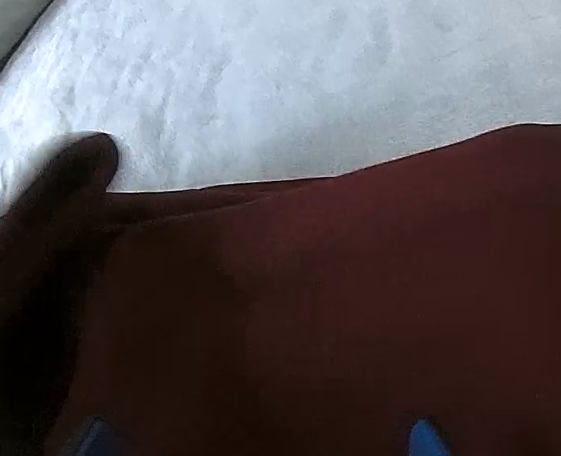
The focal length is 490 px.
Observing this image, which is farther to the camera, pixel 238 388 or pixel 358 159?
pixel 358 159

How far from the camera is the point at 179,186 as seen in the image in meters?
0.292

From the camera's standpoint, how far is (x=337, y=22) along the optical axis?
0.273 meters

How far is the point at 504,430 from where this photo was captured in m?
0.114

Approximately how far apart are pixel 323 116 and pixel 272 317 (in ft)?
0.402

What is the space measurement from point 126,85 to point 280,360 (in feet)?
1.025

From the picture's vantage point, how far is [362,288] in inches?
5.93

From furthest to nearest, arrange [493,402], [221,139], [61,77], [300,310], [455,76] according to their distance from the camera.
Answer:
[61,77] → [221,139] → [455,76] → [300,310] → [493,402]

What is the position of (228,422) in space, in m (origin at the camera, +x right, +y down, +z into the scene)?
(-0.018, 0.067, 0.159)

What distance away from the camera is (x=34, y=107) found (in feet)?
1.633

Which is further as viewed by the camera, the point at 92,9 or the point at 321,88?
the point at 92,9

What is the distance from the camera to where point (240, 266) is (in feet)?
0.591

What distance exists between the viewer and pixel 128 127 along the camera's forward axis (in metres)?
0.358

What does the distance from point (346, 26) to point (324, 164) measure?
9.5cm

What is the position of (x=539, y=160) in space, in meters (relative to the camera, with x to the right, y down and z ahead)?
(0.077, -0.023, 0.132)

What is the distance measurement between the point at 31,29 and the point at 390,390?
765 mm

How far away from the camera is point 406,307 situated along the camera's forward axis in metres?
0.140

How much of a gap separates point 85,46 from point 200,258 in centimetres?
41.0

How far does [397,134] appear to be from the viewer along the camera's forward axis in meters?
0.215

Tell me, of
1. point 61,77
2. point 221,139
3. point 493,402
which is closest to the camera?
point 493,402

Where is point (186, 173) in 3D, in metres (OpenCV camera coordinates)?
(-0.057, -0.034, 0.294)

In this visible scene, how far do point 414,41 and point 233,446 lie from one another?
0.673 ft

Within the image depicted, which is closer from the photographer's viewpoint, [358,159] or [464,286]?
[464,286]
